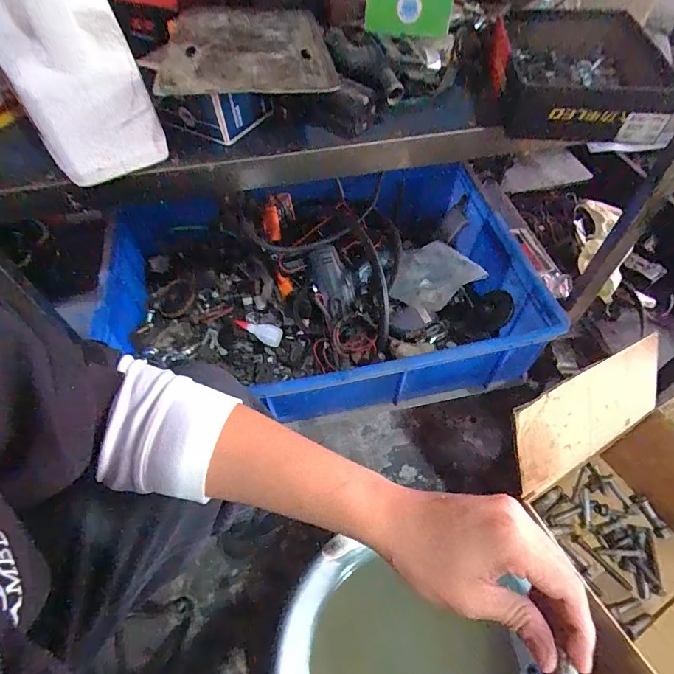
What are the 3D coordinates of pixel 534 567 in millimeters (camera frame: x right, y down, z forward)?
(110, 128, 233)

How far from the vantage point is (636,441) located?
0.77 meters

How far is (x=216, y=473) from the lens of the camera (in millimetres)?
298

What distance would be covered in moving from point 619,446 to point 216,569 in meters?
0.79

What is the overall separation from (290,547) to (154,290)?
56.8 cm

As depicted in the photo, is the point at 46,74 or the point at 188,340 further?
the point at 188,340

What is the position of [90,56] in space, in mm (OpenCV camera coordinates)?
(-215, -244, 364)

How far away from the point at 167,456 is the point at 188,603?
600mm

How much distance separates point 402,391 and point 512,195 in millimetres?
749

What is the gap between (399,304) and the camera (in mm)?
698

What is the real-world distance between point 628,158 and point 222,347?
86.0 centimetres

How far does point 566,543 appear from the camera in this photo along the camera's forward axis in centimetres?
75.9

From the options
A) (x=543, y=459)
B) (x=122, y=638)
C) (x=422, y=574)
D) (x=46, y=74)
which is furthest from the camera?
(x=122, y=638)

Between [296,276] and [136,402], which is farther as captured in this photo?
[296,276]

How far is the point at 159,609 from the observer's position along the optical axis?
0.72 meters

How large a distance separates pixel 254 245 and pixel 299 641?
2.115ft

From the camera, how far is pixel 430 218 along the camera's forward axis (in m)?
0.84

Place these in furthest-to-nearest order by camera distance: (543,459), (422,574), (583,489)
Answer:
(583,489), (543,459), (422,574)

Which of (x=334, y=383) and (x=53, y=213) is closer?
(x=53, y=213)

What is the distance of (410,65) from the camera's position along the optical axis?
1.476 ft

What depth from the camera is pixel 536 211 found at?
44.34 inches

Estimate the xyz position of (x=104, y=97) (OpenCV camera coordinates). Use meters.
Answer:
(-0.205, -0.211, 0.368)

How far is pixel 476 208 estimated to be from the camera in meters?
0.83
